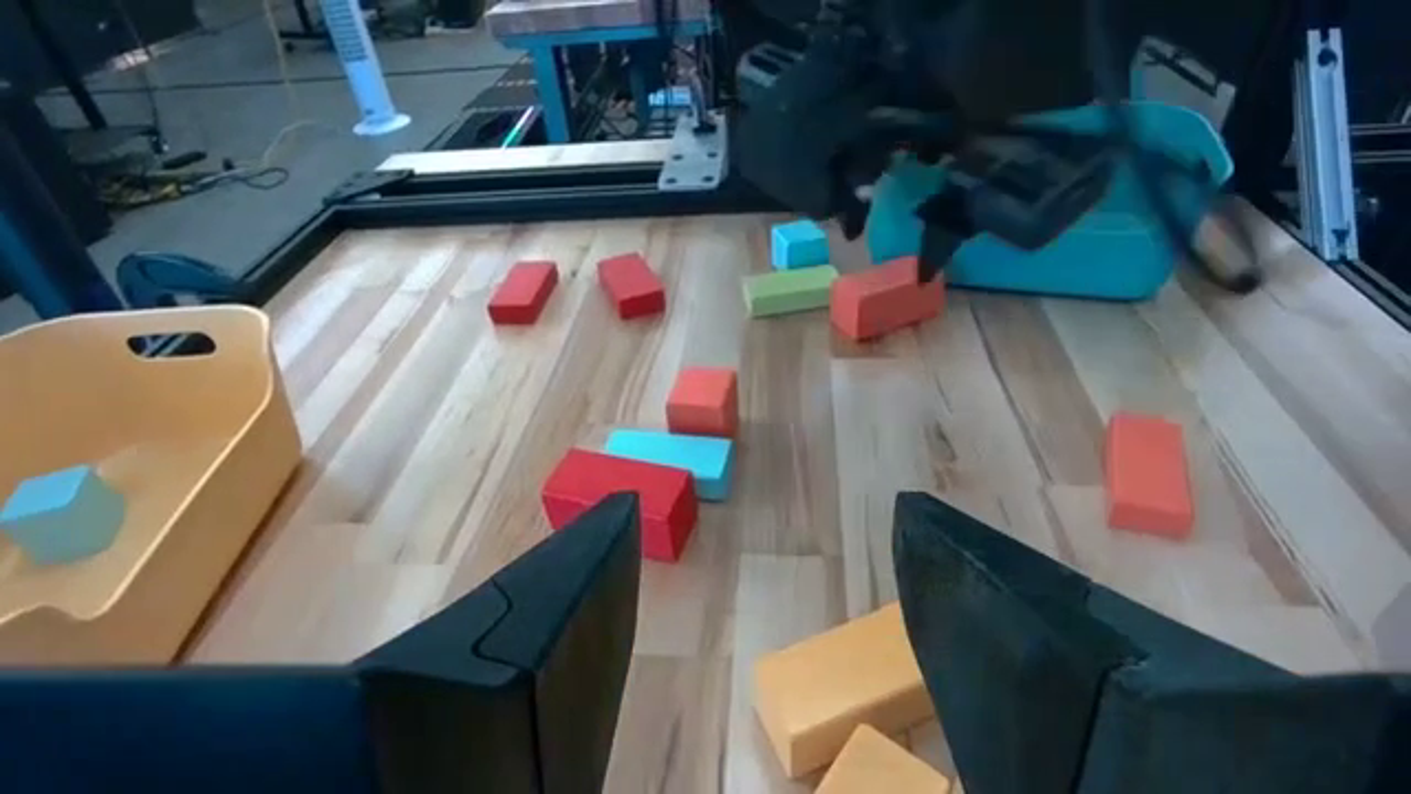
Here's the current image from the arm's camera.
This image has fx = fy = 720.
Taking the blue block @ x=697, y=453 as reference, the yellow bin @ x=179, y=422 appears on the left side in the photo.
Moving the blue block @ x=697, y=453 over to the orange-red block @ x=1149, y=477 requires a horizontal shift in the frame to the right.
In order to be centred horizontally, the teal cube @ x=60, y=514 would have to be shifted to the right.
